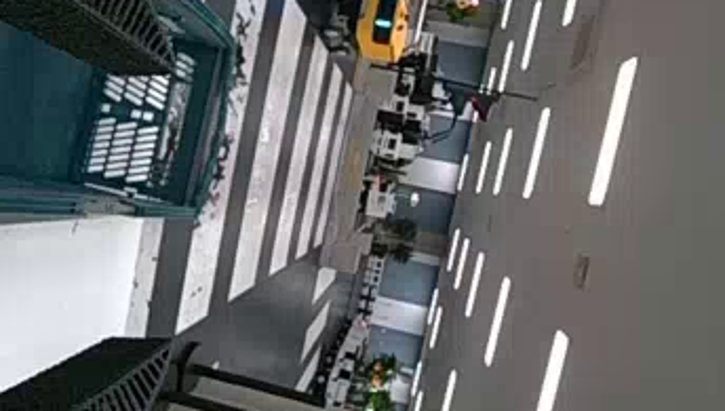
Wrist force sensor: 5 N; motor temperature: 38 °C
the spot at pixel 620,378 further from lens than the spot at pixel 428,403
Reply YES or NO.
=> NO
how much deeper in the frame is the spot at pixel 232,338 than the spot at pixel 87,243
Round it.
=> 3.0 m
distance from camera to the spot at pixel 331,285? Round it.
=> 8.8 m
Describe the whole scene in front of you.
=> The view is turned on its side and shows a large indoor room with rows of bright strip lights on a grey ceiling. A floor with broad pale and dark stripes leads to a cluttered row of equipment, some greenery and a yellow object with a lit panel. Close to the camera are a teal container with white slotted pieces in it and two dark, ridged gripper fingers.
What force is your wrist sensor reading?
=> 5 N
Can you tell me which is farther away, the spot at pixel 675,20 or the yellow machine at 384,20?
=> the yellow machine at 384,20
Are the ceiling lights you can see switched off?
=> No, they're lit.
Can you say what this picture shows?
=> It shows a sideways view of a big indoor workspace, with dark gripper fingers and a teal container in the foreground and a cluttered row of equipment further back.
